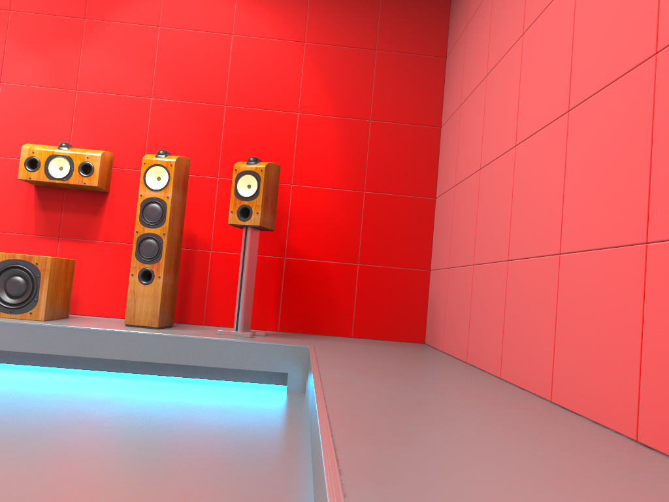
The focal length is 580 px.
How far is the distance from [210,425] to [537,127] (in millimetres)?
1728

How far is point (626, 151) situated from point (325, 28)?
2.87m

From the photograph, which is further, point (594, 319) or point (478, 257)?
point (478, 257)

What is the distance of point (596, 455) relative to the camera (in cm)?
128

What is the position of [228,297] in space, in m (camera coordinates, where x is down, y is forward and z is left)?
(0.31, 3.88, 0.71)

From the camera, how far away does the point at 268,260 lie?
391cm

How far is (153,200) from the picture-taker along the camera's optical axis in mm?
3368

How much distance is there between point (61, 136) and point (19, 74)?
51 centimetres

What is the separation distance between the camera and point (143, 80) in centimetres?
394

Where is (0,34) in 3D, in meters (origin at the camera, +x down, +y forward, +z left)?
(-1.46, 3.90, 2.25)

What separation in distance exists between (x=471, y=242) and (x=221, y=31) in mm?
2300

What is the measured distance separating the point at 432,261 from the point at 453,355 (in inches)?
34.9

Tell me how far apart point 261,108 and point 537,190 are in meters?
2.29

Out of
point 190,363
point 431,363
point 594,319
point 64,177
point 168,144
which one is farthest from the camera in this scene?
point 168,144

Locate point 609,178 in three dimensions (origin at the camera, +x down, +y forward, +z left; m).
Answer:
(-0.21, 1.69, -0.81)

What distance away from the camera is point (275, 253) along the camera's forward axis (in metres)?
3.92

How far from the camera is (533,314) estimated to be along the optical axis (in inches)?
85.0

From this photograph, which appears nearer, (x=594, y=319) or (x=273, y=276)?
(x=594, y=319)

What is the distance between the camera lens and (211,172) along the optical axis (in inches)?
155

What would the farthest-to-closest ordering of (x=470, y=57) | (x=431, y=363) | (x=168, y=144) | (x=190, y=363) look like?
(x=168, y=144) > (x=470, y=57) > (x=190, y=363) > (x=431, y=363)

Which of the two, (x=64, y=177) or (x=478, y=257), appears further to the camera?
(x=64, y=177)

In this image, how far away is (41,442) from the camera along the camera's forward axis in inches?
72.8

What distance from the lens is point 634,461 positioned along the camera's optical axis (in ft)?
4.11
